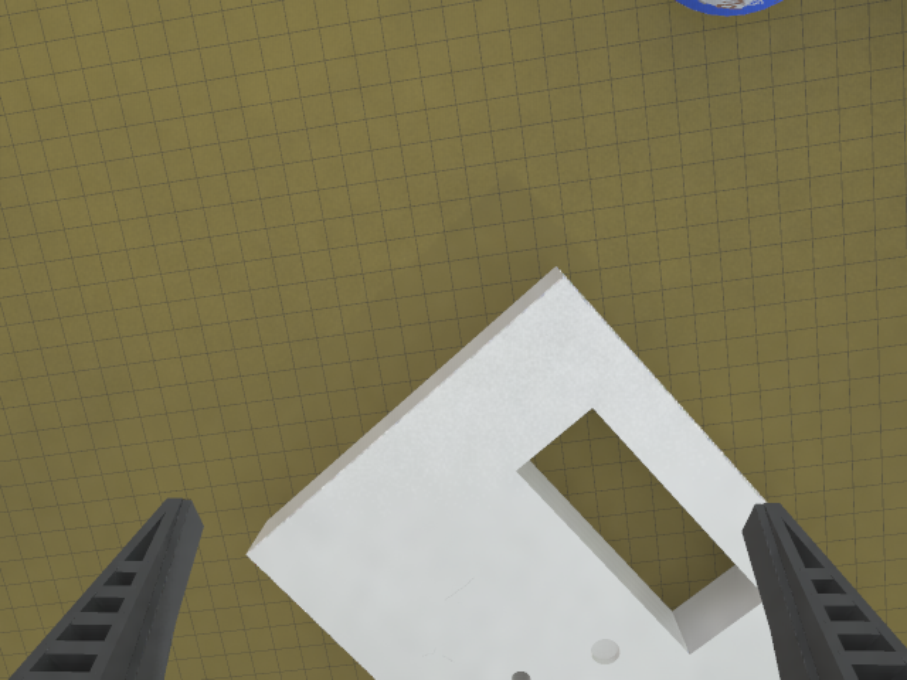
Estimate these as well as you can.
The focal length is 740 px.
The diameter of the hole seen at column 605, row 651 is 0.01 meters.
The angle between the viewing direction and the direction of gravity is 13 deg.
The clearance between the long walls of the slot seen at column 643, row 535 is 0.03 meters.
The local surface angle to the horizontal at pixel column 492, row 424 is 0 deg.
